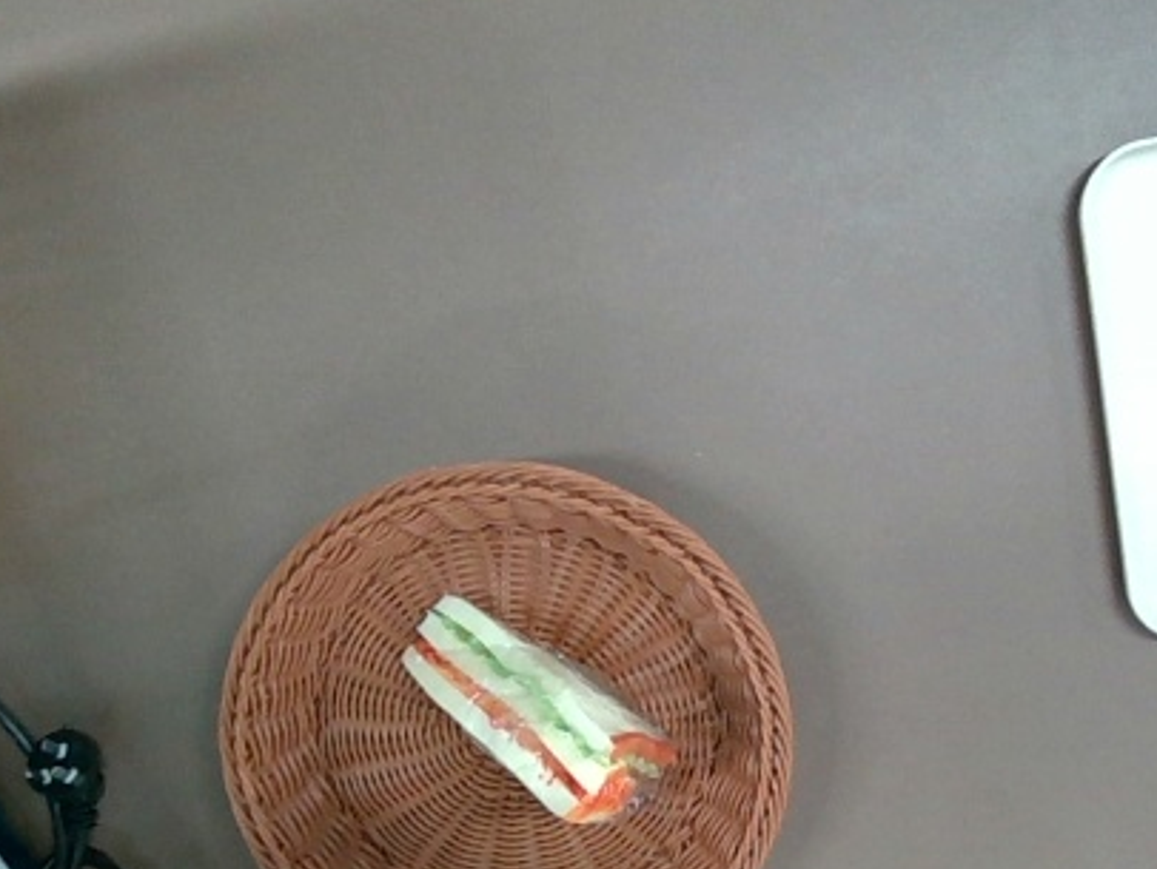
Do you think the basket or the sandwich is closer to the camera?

The sandwich, it seems.

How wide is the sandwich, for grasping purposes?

I'd say 6 cm.

